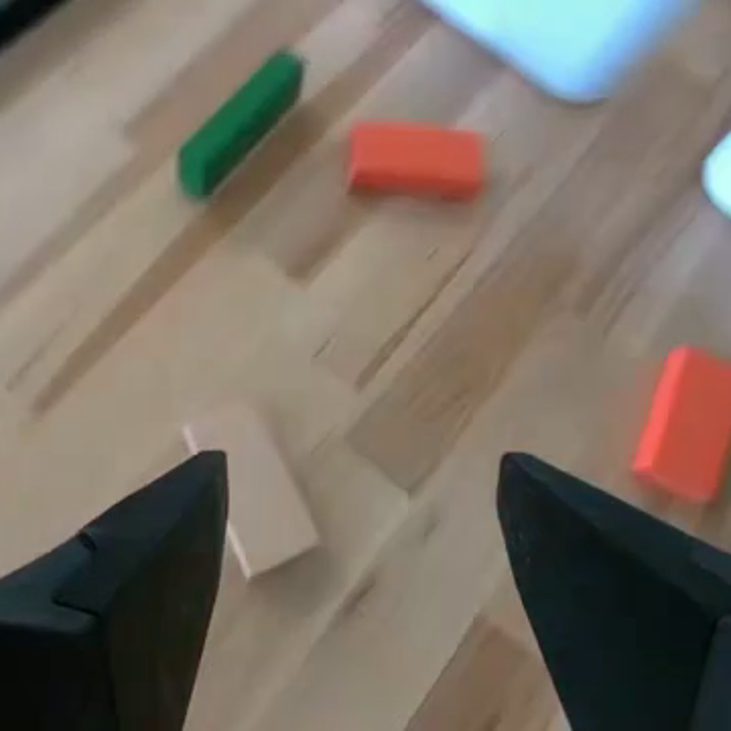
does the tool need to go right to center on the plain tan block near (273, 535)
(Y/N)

N

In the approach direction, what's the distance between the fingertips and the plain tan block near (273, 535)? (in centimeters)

12.1 centimeters

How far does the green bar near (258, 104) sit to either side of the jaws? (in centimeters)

3.6 centimeters to the left

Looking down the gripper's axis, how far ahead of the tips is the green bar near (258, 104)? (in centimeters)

21.5 centimeters

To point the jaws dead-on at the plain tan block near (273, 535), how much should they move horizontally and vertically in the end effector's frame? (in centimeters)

2.7 centimeters to the left, 9.1 centimeters down

